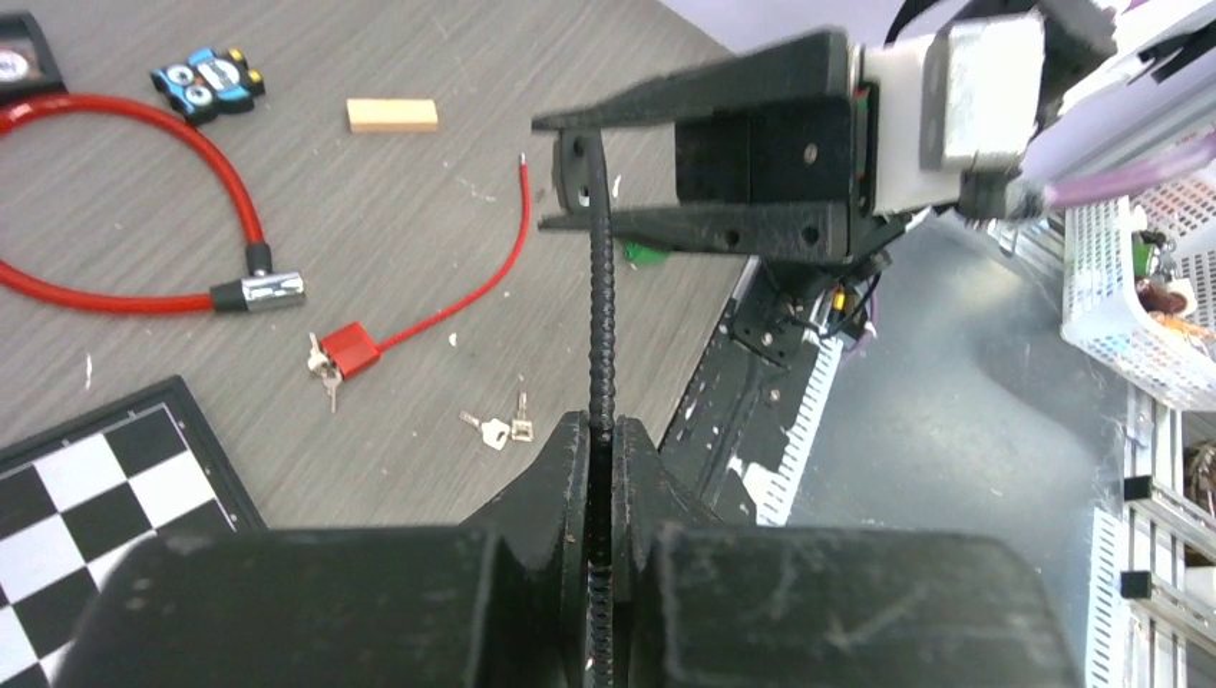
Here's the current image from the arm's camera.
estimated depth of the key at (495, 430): 19.1 inches
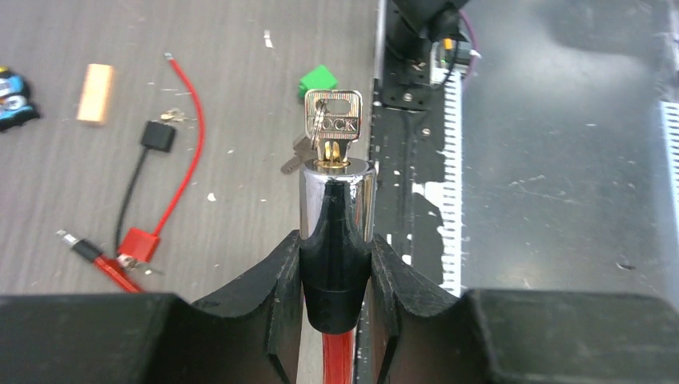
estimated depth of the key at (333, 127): 4.2 inches
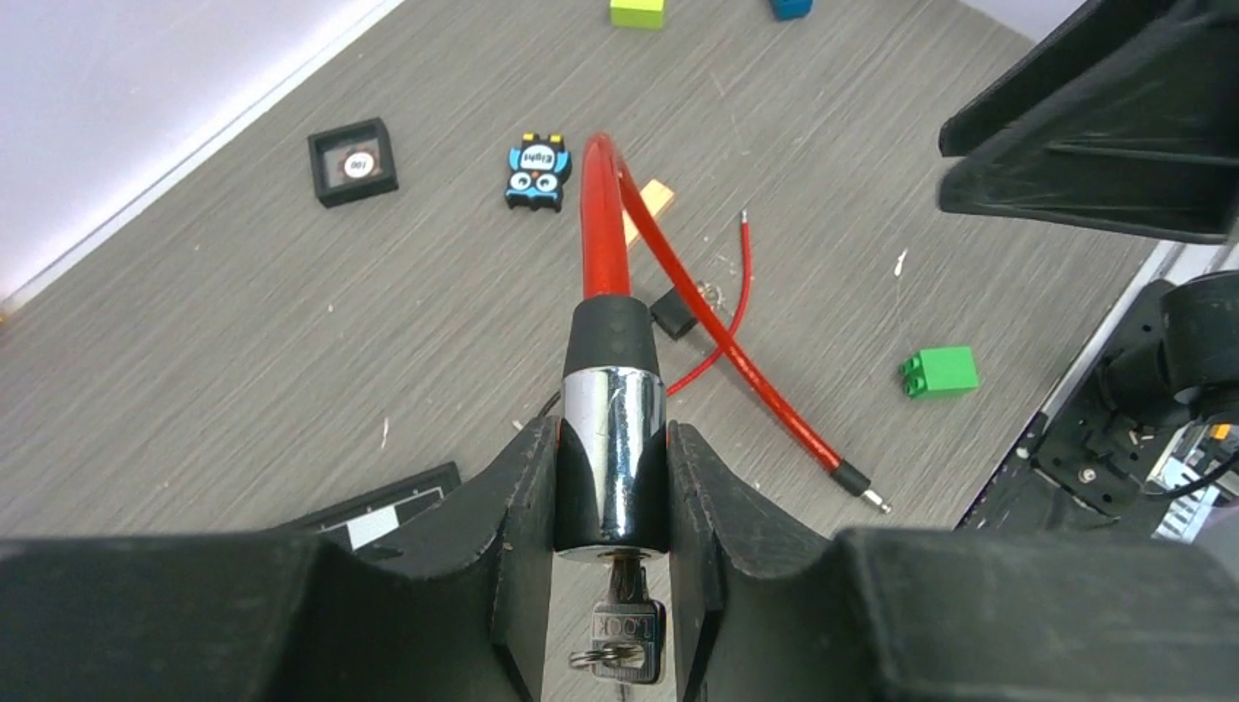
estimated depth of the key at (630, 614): 4.9 inches
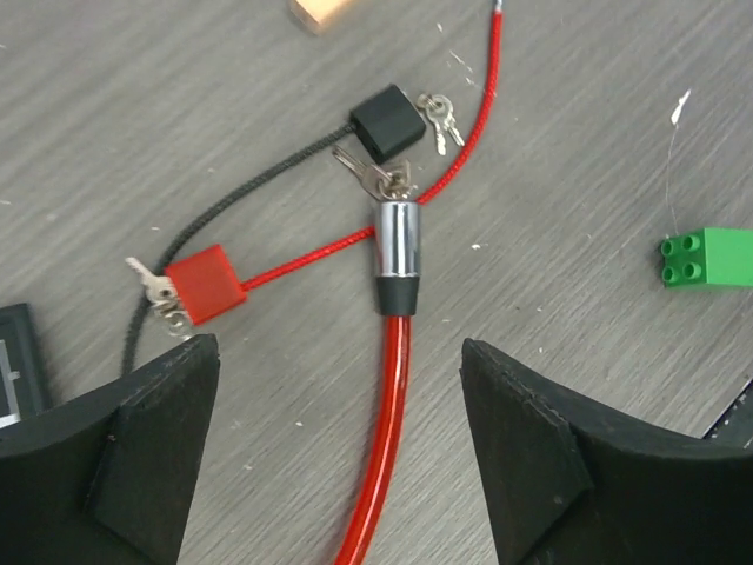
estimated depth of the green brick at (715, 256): 11.0 inches
